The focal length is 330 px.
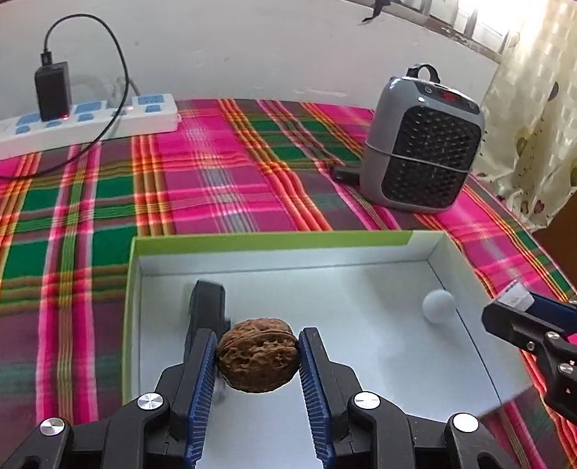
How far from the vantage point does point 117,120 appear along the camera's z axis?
1.067ft

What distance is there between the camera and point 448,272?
25.2 cm

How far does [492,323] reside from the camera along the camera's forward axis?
0.155 meters

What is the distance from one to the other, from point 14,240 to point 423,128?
0.357 m

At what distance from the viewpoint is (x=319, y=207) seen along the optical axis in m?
0.306

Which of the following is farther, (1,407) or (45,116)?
(45,116)

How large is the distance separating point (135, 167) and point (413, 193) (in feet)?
0.895

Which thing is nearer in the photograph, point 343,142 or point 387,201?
point 387,201

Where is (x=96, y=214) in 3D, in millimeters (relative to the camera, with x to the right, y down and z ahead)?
(-156, -19, 238)

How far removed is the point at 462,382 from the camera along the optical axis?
192 millimetres

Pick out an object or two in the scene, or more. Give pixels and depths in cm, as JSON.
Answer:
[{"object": "white power strip", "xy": [80, 128], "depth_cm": 30.6}, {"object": "small white ball", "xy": [438, 305], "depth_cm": 21.8}, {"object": "green-edged white box", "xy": [273, 240], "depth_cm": 21.4}, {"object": "brown walnut", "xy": [257, 361], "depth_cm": 10.3}]

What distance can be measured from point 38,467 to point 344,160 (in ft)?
1.303

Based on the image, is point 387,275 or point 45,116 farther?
point 45,116

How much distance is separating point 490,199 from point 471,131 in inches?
8.16

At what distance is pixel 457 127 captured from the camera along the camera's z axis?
0.268 metres

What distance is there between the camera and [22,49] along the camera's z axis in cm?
33.0

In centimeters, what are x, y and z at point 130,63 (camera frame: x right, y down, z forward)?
(-23.9, -27.3, 42.7)

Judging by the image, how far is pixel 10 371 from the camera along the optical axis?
13.0cm
